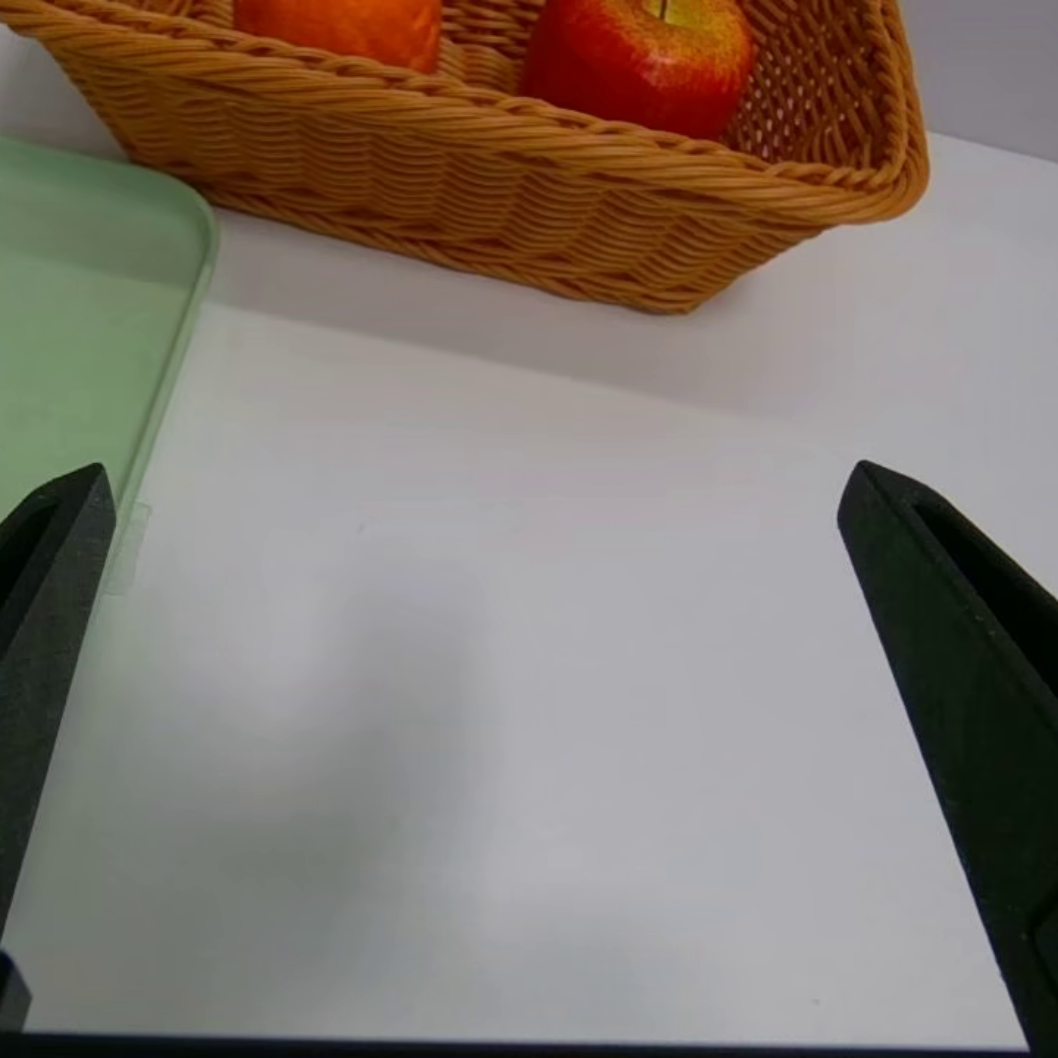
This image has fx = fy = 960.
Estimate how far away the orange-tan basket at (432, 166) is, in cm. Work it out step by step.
True span ≈ 25.8 cm
Opposite edges: (130, 155), (926, 155)
Span in the image = 926 − 130 = 796 px
Depth = focal length × true span / span in the image = 960 × 25.8 / 796 = 31.1 cm
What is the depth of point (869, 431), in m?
0.346
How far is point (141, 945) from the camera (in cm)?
22.5
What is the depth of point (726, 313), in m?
0.366
